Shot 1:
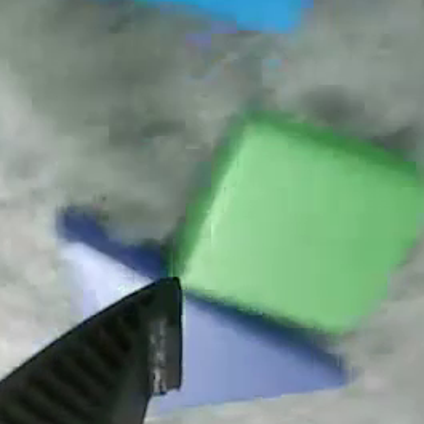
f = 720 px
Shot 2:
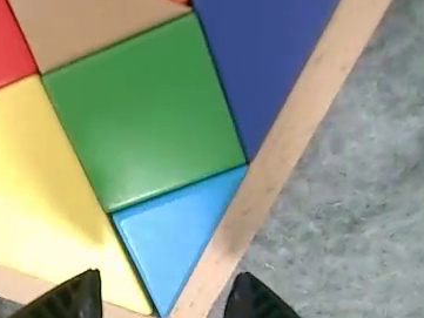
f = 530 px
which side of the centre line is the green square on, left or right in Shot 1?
right
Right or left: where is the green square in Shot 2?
left
